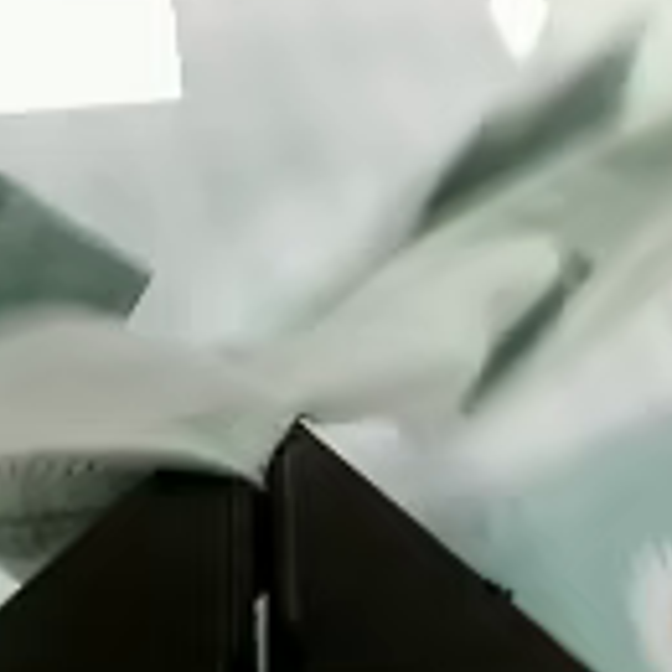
**I'm trying to figure out if point [421, 472] or point [436, 38] is closer to the camera. Which? Reply in plain English.**
Between point [421, 472] and point [436, 38], the lens is nearest to point [421, 472].

**Which is the closer of the two, point [431, 33] or point [483, 509]? Reply in plain English.**
Of point [431, 33] and point [483, 509], the lower depth value goes to point [483, 509].

**How far into the scene is point [410, 147], counting from the camera, in cm? Reply in plain English.**
From where the picture was taken, point [410, 147] is about 83.6 centimeters away.

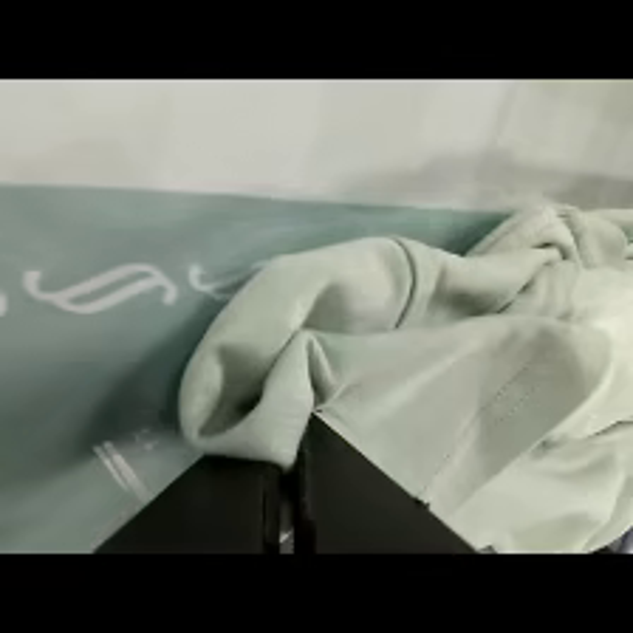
**I'm trying to figure out if point [74, 128] or point [193, 176] is closer to the camera. Which? Reply in plain English.**
Between point [74, 128] and point [193, 176], the lens is nearest to point [74, 128].

**Which is the closer of the two, point [224, 278] or point [24, 258]? Reply in plain English.**
Of point [224, 278] and point [24, 258], the lower depth value goes to point [24, 258].

**How far into the scene is point [170, 168], counting from the camera, in cm? Reply in plain English.**
From where the picture was taken, point [170, 168] is about 13.5 centimeters away.

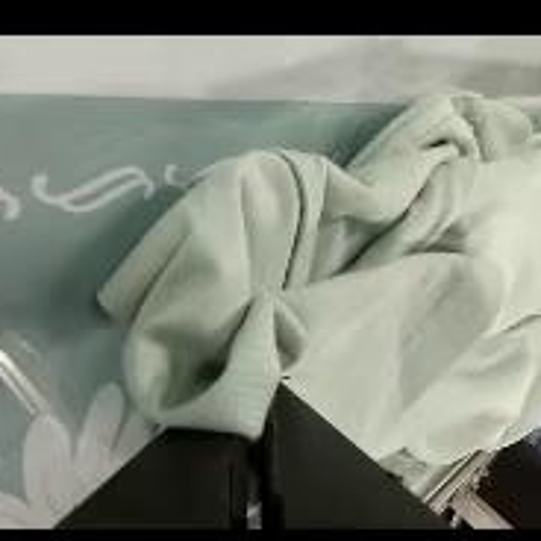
**I'm trying to figure out if point [122, 286] or point [45, 77] is closer to the camera. Which? Reply in plain English.**
Between point [122, 286] and point [45, 77], the lens is nearest to point [45, 77].

**Which is the closer of the two, point [92, 66] or point [345, 54]? Reply in plain English.**
Of point [92, 66] and point [345, 54], the lower depth value goes to point [92, 66].

**How far into the scene is point [110, 239], counting from the camera, in cm? Reply in plain English.**
From where the picture was taken, point [110, 239] is about 16.1 centimeters away.

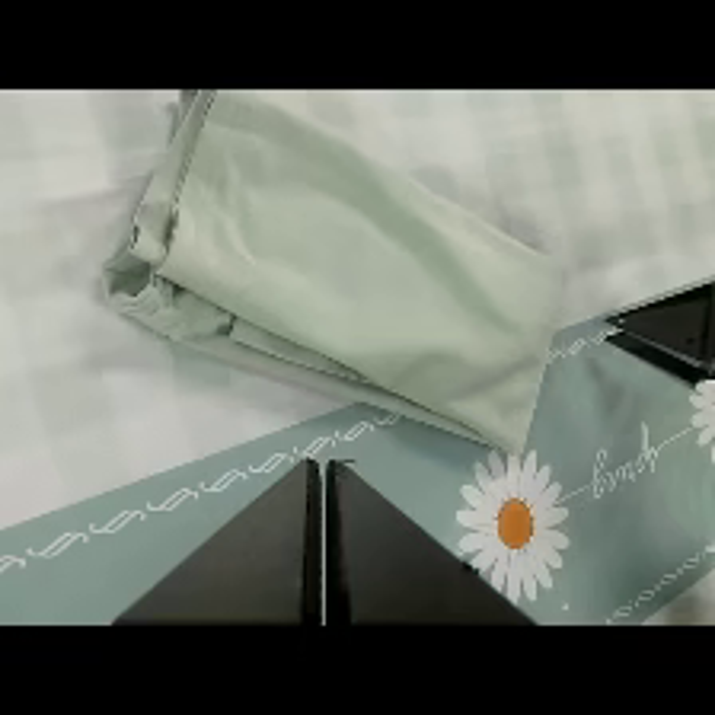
**I'm trying to figure out if point [556, 221] or point [189, 413] is closer to the camera. Which? Reply in plain English.**
Between point [556, 221] and point [189, 413], the lens is nearest to point [189, 413].

**Which is the closer of the two, point [301, 343] or point [97, 598]? Reply in plain English.**
Of point [301, 343] and point [97, 598], the lower depth value goes to point [97, 598].

**How far into the scene is point [617, 221], counting from the camera, in cm? Reply in plain English.**
From where the picture was taken, point [617, 221] is about 71.6 centimeters away.

